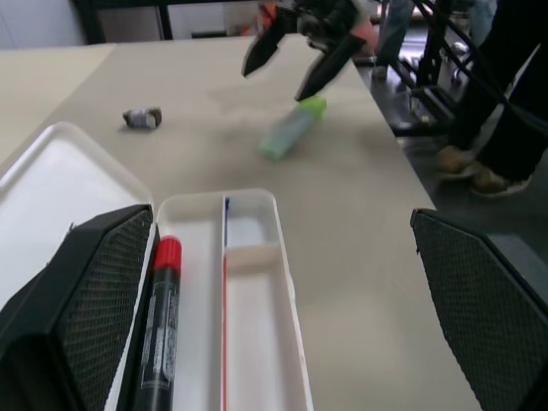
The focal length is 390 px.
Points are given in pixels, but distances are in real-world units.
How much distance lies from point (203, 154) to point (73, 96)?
262mm

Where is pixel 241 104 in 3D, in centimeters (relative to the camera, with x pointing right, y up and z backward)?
(-3.8, 11.7, -45.1)

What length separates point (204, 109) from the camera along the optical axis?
44.2 centimetres

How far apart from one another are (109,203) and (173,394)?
0.124 m

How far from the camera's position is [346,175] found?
335 millimetres

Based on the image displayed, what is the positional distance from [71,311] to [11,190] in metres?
0.172

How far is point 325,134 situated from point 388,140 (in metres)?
0.061

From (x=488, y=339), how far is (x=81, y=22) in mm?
1247

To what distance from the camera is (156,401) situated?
17.2cm

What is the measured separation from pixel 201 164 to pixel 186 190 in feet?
0.138

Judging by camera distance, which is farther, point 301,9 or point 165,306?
point 301,9

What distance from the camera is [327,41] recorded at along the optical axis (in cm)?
33.0

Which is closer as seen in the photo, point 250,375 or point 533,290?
point 533,290

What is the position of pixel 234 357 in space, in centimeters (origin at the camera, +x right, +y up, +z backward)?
(-2.1, -8.0, -20.6)

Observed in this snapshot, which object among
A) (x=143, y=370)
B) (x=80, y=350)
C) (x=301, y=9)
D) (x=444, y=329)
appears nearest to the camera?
(x=80, y=350)

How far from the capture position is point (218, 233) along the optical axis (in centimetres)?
27.1

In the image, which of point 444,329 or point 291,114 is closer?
point 444,329

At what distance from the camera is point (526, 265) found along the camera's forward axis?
0.069 m

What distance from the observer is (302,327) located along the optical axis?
219 millimetres

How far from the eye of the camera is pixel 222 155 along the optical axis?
36.1 centimetres

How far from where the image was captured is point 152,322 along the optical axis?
20.2 centimetres

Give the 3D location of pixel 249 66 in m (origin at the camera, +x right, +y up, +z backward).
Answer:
(-0.023, 0.135, -0.372)

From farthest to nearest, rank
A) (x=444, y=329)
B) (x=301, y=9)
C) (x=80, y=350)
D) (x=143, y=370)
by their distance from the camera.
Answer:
(x=301, y=9)
(x=143, y=370)
(x=444, y=329)
(x=80, y=350)
